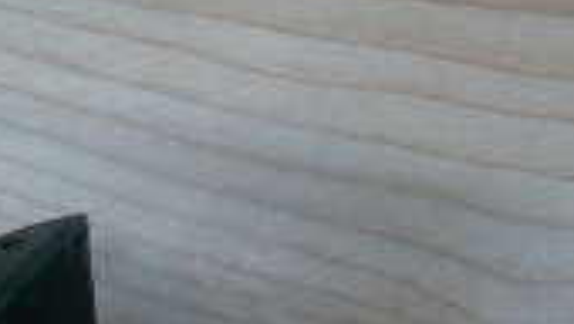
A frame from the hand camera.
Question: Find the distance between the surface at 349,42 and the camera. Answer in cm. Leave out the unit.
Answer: 13.1

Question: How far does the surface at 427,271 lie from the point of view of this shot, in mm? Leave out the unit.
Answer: 107

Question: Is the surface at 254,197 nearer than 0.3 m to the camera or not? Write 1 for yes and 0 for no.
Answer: 1

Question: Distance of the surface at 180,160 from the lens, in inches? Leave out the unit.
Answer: 4.7

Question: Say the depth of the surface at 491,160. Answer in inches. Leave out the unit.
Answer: 4.6

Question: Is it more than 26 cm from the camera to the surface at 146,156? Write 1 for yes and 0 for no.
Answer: 0

